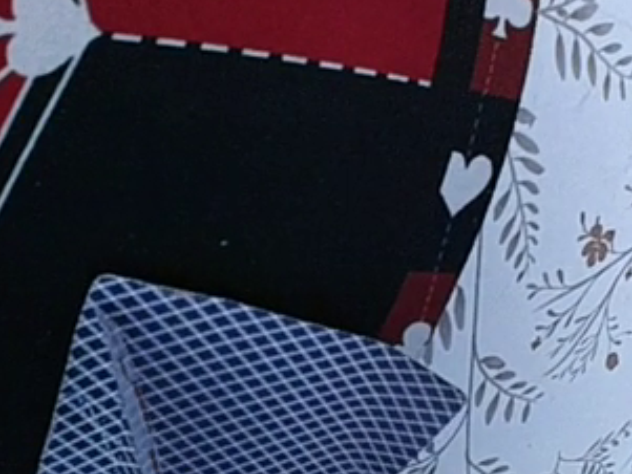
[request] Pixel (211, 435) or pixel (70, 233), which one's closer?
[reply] Pixel (70, 233)
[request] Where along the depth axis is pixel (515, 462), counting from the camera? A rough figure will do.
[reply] 22 centimeters
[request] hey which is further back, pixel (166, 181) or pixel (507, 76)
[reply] Pixel (507, 76)
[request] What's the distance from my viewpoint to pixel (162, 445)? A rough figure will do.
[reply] 14 centimeters
